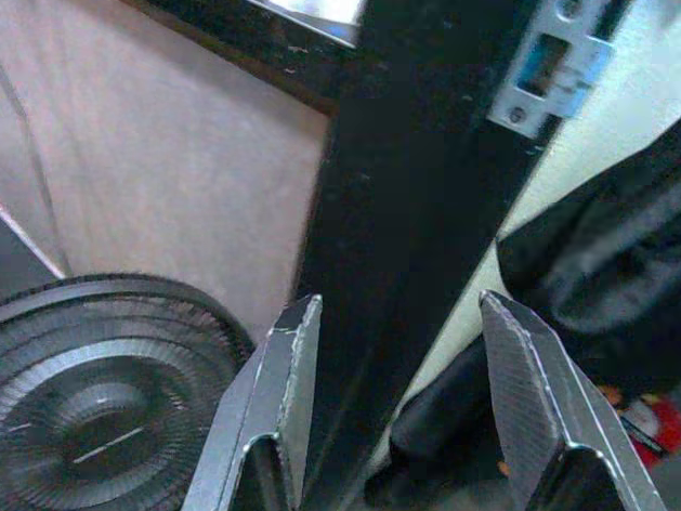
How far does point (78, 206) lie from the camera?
0.919m

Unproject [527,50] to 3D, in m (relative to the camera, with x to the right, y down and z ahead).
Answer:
(0.101, -0.111, 0.237)

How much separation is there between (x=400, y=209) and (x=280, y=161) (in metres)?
0.183

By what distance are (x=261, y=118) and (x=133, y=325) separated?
0.246m

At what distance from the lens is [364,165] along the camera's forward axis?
1.050 ft

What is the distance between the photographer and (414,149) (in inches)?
11.44

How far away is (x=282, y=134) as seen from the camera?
436 millimetres

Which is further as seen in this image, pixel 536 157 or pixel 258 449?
pixel 536 157

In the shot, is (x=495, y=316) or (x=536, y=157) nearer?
(x=495, y=316)

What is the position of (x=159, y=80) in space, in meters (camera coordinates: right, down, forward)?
(-0.221, -0.214, 0.538)

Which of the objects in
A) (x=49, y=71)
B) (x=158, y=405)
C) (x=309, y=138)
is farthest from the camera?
(x=49, y=71)

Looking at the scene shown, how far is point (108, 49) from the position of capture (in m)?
0.589

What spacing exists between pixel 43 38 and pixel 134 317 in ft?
1.823

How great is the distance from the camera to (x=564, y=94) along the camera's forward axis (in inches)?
9.23

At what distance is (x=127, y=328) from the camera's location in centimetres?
44.7

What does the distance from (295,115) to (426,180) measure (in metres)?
0.173

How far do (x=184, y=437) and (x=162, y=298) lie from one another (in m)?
0.182

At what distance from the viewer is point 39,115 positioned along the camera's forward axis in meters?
0.857

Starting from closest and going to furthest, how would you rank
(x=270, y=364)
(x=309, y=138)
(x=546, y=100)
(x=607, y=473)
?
(x=607, y=473), (x=270, y=364), (x=546, y=100), (x=309, y=138)

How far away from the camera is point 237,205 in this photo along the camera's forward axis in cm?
53.8

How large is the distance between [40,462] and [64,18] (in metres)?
0.591

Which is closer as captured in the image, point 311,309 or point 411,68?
point 311,309

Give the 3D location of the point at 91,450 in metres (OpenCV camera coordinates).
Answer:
(-0.265, 0.208, 0.469)
